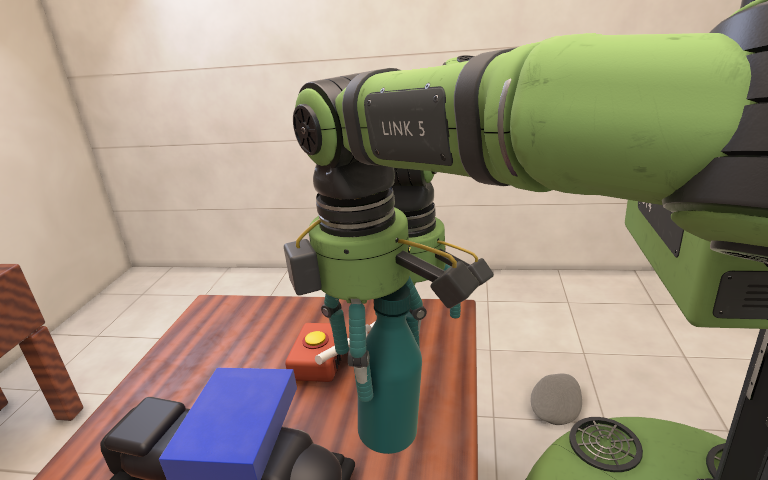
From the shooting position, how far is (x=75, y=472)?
0.793m

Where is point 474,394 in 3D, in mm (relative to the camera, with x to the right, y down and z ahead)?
(160, 273, 878)

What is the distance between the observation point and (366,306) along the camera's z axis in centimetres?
115.7

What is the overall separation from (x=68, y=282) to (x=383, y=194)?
2.151m

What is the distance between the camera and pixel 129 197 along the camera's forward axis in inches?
89.92

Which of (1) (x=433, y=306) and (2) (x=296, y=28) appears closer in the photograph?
(1) (x=433, y=306)

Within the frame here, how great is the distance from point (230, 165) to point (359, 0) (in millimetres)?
862

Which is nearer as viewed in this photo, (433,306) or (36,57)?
(433,306)

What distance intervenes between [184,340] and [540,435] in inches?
37.26

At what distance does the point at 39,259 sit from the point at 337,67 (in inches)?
54.21

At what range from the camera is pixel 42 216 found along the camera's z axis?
1951 mm

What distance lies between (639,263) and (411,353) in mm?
1896

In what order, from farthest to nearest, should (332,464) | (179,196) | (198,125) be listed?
(179,196)
(198,125)
(332,464)

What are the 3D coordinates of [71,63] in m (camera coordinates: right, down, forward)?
(-1.283, -0.725, 2.040)

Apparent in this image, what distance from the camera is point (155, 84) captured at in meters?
2.023

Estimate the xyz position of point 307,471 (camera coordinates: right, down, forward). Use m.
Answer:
(-0.104, 0.314, 0.675)

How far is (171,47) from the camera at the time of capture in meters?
1.945

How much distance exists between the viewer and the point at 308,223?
7.208ft

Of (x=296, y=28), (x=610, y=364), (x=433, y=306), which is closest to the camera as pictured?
(x=433, y=306)

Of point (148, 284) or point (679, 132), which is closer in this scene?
point (679, 132)

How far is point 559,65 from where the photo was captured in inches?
7.59

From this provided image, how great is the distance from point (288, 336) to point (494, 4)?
1331 millimetres

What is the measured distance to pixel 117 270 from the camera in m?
2.362
